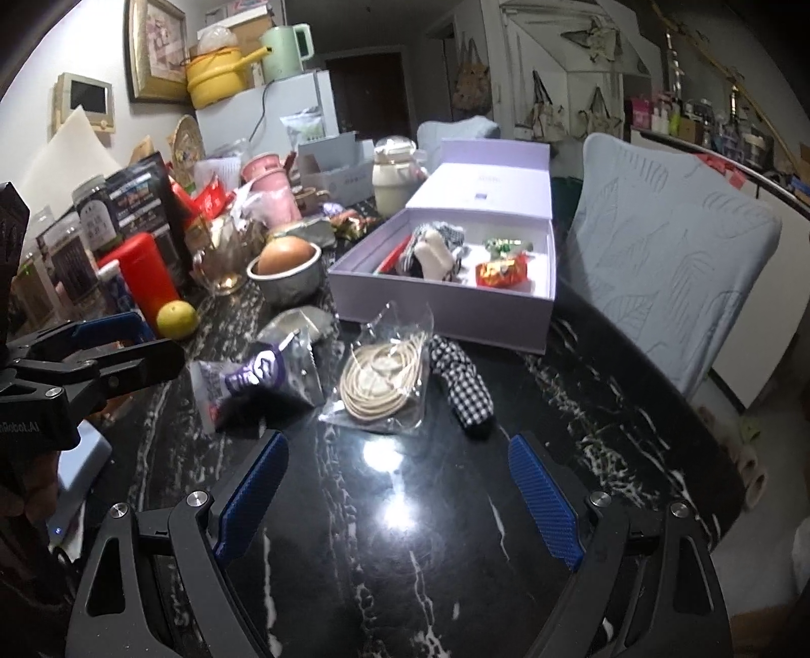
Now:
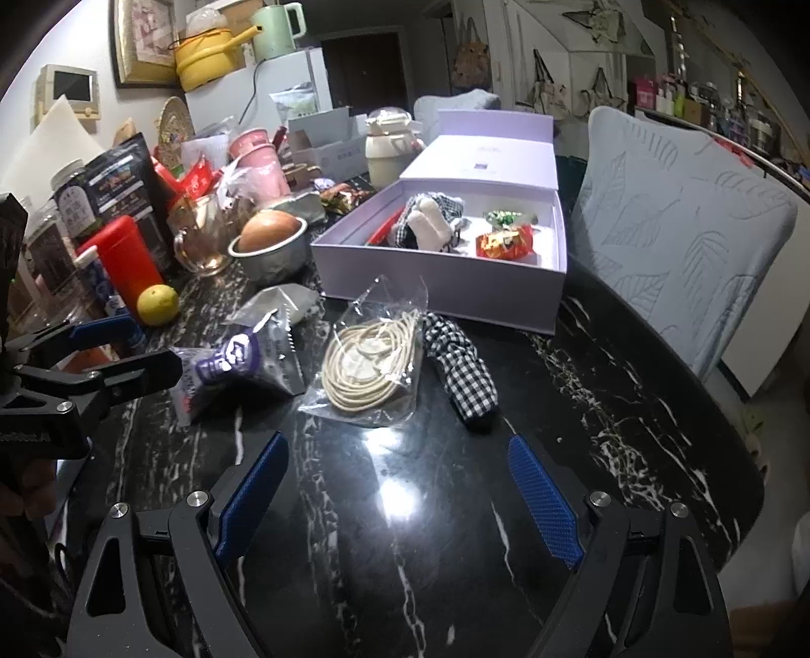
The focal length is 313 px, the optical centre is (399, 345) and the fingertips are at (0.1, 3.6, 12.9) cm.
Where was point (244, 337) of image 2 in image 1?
[270, 354]
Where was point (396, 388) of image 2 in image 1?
[407, 400]
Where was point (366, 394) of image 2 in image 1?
[381, 405]
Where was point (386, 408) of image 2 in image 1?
[398, 417]
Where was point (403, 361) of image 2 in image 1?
[413, 377]
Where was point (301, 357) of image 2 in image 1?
[320, 372]
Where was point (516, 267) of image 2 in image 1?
[511, 296]
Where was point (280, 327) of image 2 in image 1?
[302, 346]
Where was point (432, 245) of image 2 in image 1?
[436, 273]
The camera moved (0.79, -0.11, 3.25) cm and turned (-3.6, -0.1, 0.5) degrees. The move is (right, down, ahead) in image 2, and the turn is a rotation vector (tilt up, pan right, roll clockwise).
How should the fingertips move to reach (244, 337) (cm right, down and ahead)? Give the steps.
Match in image 1: (270, 354)
Lens distortion: too large to triangulate
Depth: about 20.5 cm
Right of the camera: about -11.1 cm
Down from the camera: about -0.6 cm
Offset = (right, down, depth) - fingertips = (-11.1, -0.6, 20.5) - (0.1, 3.6, 12.9) = (-11.2, -4.2, 7.6) cm
Between the fingers? no
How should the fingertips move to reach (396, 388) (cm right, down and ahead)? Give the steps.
Match in image 1: (407, 400)
Lens distortion: small
Without the rotation = (407, 400) rotated by (3.6, 0.1, -0.5) degrees = (408, 380)
Shift in x = 408 - 396 = 12 px
Pixels from centre = 408 - 399 = 9 px
Depth = (focal length * move right - pixels from centre * move ahead) / shift = (313 * 0.79 - 9 * 3.25) / 12 = (247.27 - 29.25) / 12 = 218.02 / 12 = 18.2 cm
Right of the camera = (x - centre x) * depth / focal length = (396 - 399) * 18.2 / 313 = -0.2 cm
Down from the camera = (y - centre y) * depth / focal length = (388 - 345) * 18.2 / 313 = 2.5 cm
Offset = (right, down, depth) - fingertips = (-0.2, 2.5, 18.2) - (0.1, 3.6, 12.9) = (-0.3, -1.1, 5.3) cm
Between the fingers? no
